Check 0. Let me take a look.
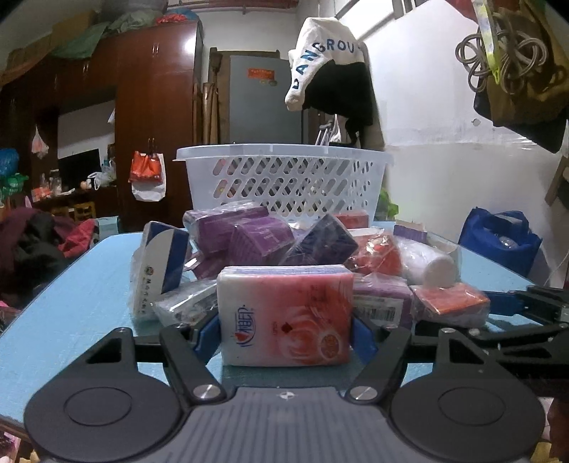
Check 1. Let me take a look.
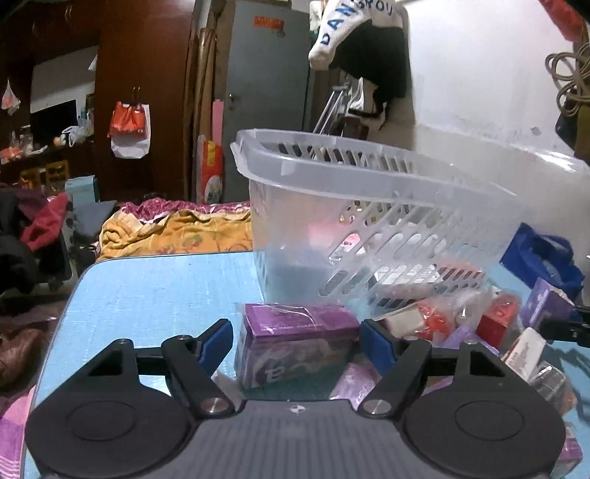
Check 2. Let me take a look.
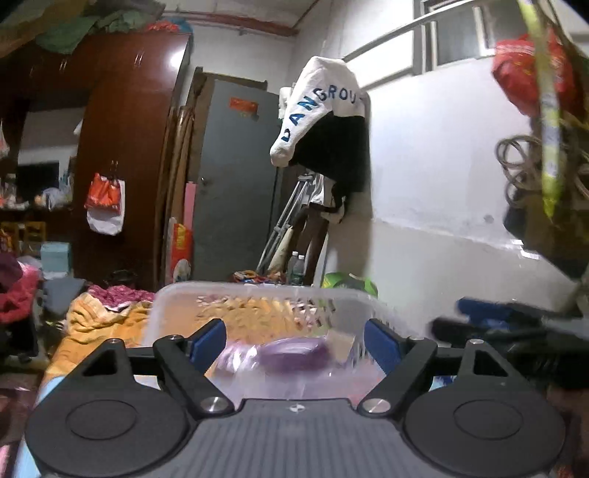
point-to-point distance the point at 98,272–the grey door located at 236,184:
59 in
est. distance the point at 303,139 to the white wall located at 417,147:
19 in
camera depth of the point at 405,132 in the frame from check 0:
40 in
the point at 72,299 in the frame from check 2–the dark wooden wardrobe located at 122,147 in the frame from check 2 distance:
56 in
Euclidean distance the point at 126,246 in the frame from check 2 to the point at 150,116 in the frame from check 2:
43 in
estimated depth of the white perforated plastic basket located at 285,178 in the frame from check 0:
12 in
